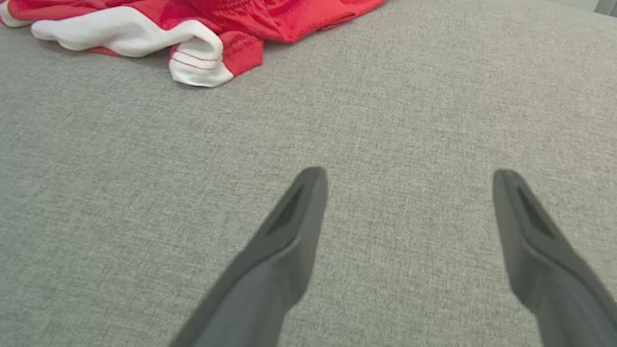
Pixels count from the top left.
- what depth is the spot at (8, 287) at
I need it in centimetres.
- Approximately 18.7 centimetres.
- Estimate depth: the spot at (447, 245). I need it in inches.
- It's roughly 7.3 inches from the lens.
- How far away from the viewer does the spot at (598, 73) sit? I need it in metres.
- 0.275 metres.
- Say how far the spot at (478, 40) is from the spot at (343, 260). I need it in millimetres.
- Around 220 millimetres, point to point.
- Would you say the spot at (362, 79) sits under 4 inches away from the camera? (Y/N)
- N.
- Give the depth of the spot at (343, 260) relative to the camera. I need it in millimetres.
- Looks like 185 millimetres.
